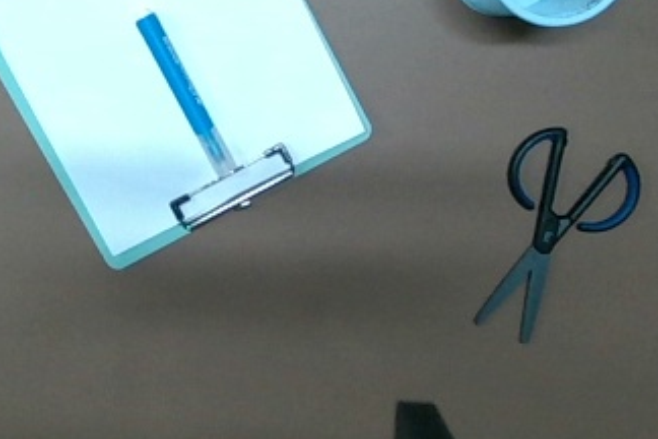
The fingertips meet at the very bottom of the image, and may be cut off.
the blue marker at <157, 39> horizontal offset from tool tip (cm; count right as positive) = -3.1
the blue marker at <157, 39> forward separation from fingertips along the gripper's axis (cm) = 40.7
